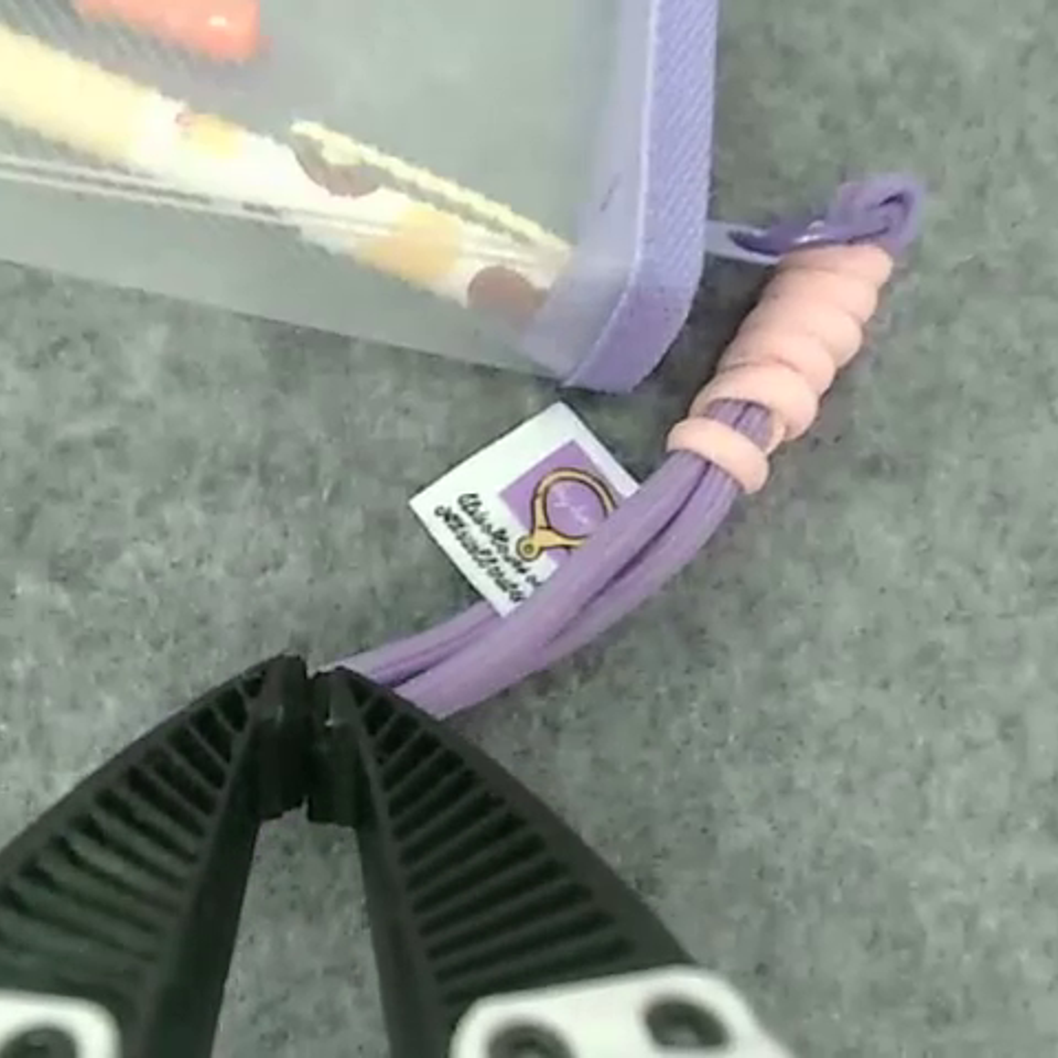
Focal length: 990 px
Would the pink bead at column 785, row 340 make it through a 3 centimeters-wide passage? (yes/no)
yes
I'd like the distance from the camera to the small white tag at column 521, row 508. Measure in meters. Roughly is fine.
approximately 0.15 meters
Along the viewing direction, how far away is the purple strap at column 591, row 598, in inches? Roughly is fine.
approximately 5 inches
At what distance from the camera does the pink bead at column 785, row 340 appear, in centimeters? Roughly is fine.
approximately 14 centimeters
